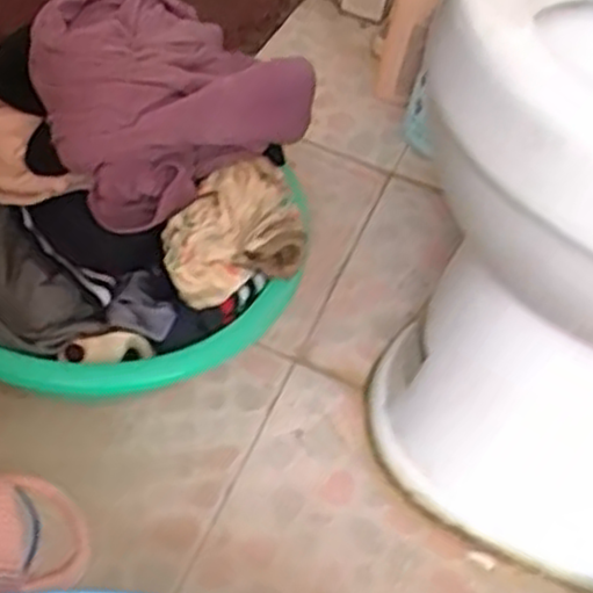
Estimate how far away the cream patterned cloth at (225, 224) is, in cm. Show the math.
Endpoints: (163, 262), (298, 206)
True size ≈ 11.4 cm
Apparent size = sqrt((298 - 163)^2 + (262 - 206)^2) = 146 px
Focal length ≈ 850 px
Depth = focal length * true size / apparent size = 850 * 11.4 / 146 = 66.4 cm
